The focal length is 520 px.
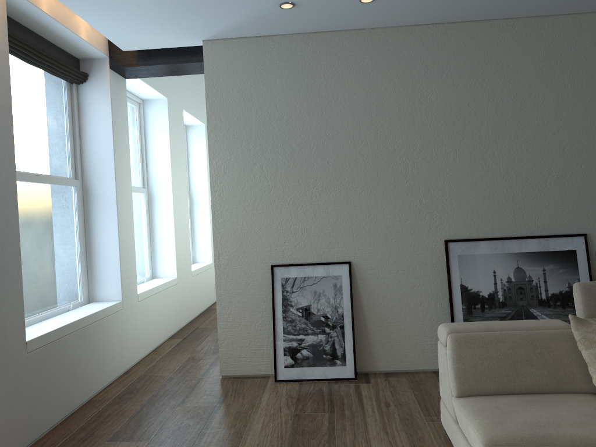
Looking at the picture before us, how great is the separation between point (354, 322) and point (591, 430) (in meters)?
2.35

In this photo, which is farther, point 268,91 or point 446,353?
point 268,91

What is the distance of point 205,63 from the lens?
456 centimetres

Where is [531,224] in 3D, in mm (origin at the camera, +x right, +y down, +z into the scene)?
(1992, 12, 4411)

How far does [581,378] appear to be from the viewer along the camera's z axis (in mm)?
2775

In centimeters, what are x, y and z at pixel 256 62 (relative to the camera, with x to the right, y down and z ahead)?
(-36, -141, 453)

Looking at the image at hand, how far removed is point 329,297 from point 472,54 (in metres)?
2.42

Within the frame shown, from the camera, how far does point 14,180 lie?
3335mm

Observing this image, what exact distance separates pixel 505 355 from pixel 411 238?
1734 mm

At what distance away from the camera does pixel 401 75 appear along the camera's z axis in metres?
4.45

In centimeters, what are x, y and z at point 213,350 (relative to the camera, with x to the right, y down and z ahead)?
(-90, 137, 555)

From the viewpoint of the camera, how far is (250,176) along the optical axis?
456 cm

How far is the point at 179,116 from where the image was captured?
717 cm

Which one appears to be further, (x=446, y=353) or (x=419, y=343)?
(x=419, y=343)

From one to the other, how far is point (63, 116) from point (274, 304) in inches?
102

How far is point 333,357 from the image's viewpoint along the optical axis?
4389 mm

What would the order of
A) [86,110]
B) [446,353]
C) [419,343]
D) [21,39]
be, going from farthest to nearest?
[86,110] > [419,343] > [21,39] > [446,353]

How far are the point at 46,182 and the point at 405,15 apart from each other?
10.7ft

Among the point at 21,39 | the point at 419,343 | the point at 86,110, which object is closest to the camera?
the point at 21,39

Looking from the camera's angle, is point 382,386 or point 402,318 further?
point 402,318

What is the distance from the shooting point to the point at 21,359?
3317 mm

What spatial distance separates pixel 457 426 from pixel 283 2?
10.1 ft

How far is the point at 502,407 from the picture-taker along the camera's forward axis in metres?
2.61
